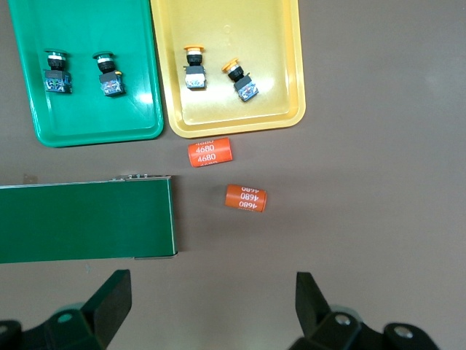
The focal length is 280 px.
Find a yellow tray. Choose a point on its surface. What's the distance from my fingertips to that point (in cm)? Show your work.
Where the fingertips would meet: pixel (216, 278), depth ~ 16.4 cm
Yellow tray: pixel (233, 117), depth ~ 57.1 cm
Forward = object depth - fingertip depth = 57.1 - 16.4 = 40.7 cm
Right of the fingertips ~ 0.8 cm
Down from the fingertips ~ -17.8 cm
Straight-line distance = sqrt(forward**2 + right**2 + down**2) = sqrt(40.7**2 + 0.8**2 + (-17.8)**2) = 44.4 cm
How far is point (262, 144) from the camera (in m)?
0.578
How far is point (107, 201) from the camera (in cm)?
52.4
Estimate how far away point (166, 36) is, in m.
0.532
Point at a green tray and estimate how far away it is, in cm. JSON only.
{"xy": [88, 120], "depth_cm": 56.8}
